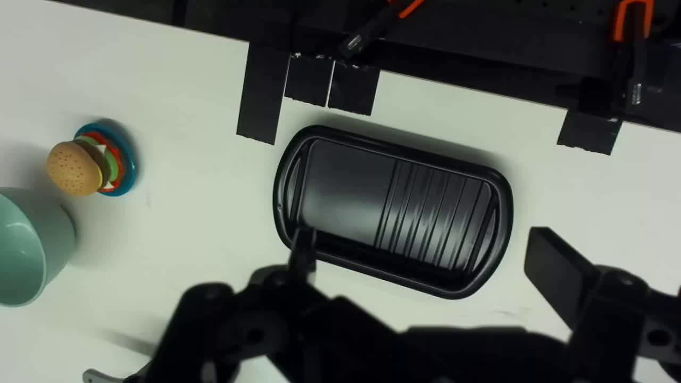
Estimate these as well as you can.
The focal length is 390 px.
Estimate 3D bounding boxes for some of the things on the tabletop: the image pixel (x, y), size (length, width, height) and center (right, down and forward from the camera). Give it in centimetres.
1. blue toy plate: [113, 134]; [9.6, 5.8, 1.7]; [-29.6, -4.3, 51.1] cm

